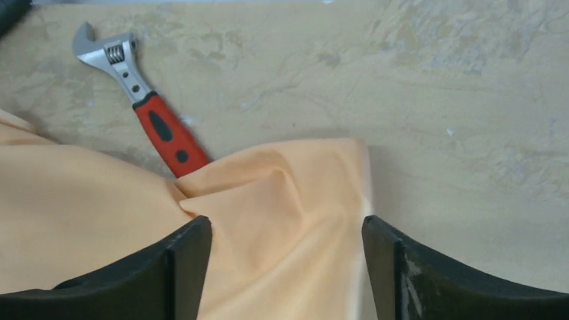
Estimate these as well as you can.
Operator: By how much, and which way, is the cloth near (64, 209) off to the side of the gripper?
Robot: left: 227 mm
Operator: Can you tell how far the cloth is from the camera?
Robot: about 332 mm
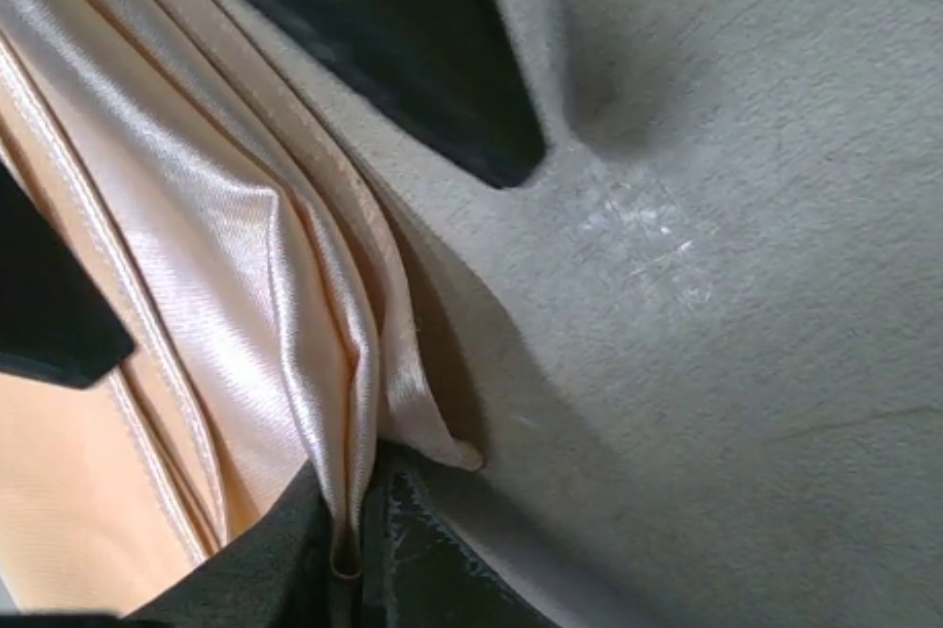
Operator: By how much, and which way, is the cloth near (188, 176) off to the side of the gripper?
Robot: left: 31 mm
Operator: Can you tell how far the cloth is from the camera?
Robot: about 156 mm
